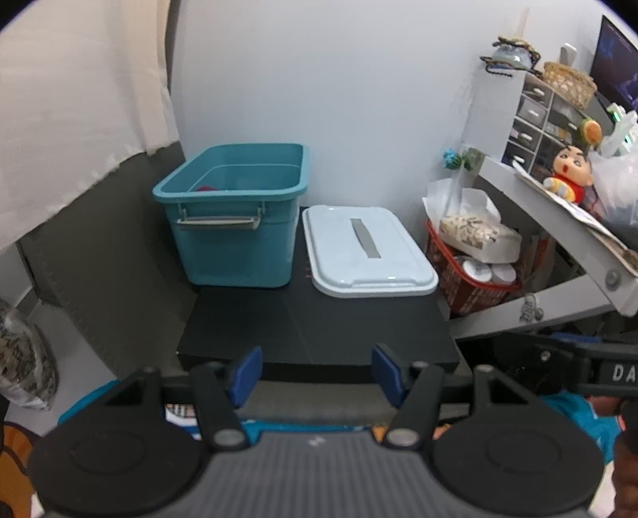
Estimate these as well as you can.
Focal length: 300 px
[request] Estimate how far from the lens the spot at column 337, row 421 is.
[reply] The range from the camera to the spot at column 337, row 421 is 0.304 m.
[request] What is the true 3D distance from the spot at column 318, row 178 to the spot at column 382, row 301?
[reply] From the spot at column 318, row 178 to the spot at column 382, row 301 it is 0.319 m.
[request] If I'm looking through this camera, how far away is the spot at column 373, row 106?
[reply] From the lens, the spot at column 373, row 106 is about 0.503 m away.
